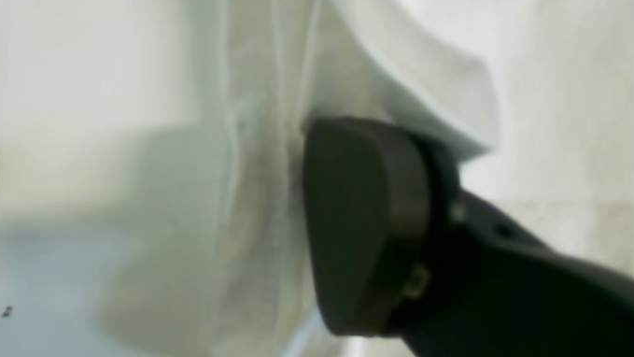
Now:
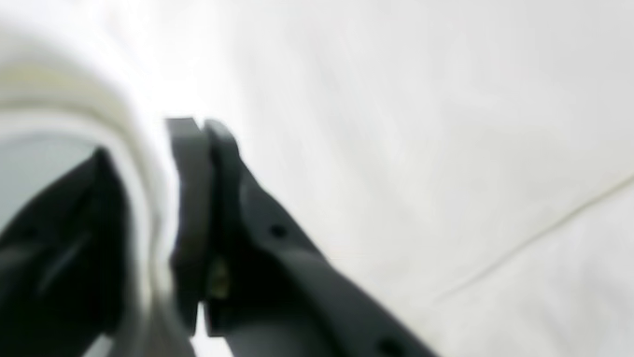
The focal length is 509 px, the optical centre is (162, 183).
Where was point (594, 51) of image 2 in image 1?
out of view
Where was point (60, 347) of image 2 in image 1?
on the gripper
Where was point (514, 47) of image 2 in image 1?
out of view
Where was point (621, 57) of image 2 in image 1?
out of view
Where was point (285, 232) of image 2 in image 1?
on the gripper
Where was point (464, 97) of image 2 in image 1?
out of view
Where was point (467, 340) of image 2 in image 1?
out of view
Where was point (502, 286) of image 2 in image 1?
out of view
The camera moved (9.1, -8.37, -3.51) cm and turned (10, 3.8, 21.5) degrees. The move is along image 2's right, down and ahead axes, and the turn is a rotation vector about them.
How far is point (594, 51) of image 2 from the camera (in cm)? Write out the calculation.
Same point in image 1: out of view, so can't triangulate
Depth ≈ 20.1 cm
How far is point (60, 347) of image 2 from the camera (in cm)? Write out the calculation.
Same point in image 1: it moves with the camera, so can't triangulate
Depth ≈ 8.7 cm
